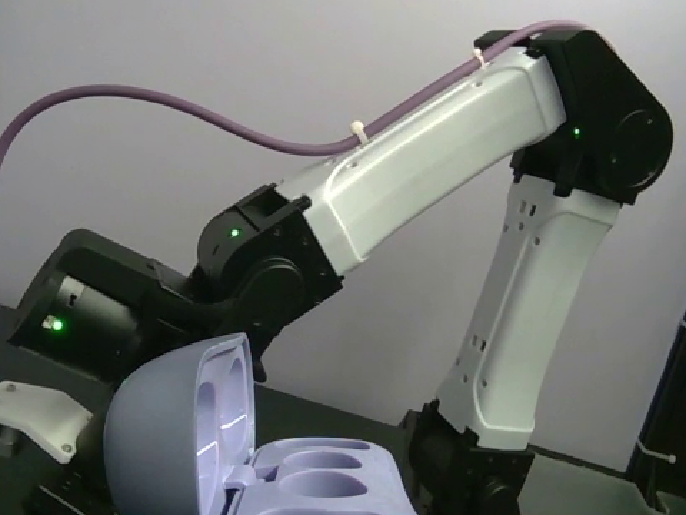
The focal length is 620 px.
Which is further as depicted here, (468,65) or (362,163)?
(468,65)

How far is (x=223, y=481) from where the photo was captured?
8.9cm

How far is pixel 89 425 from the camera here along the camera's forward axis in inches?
13.80

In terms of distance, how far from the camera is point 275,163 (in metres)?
0.769

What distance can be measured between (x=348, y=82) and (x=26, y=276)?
514 mm

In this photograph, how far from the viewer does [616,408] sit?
0.774 metres

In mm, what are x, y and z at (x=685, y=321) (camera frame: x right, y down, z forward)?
(396, 73, 735)

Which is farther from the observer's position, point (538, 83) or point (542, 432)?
point (542, 432)

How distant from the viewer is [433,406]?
1.581 ft

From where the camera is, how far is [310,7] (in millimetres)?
728

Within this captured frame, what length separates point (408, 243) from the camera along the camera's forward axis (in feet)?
2.525

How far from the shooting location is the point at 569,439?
31.04 inches

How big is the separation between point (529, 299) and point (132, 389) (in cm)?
36.2

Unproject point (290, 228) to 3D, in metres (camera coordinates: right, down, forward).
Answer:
(-0.028, -0.016, 0.335)

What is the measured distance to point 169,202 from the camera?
796 mm

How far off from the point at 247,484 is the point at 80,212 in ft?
2.648

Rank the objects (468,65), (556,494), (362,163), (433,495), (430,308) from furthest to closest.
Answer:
(430,308), (556,494), (433,495), (468,65), (362,163)

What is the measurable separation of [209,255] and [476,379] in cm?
20.5

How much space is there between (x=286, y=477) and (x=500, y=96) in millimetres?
315

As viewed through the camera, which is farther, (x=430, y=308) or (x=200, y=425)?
(x=430, y=308)

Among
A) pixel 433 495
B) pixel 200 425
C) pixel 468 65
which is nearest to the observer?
pixel 200 425

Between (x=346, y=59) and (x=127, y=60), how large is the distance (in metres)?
0.281

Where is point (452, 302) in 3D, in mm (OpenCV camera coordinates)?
(134, 55, 777)
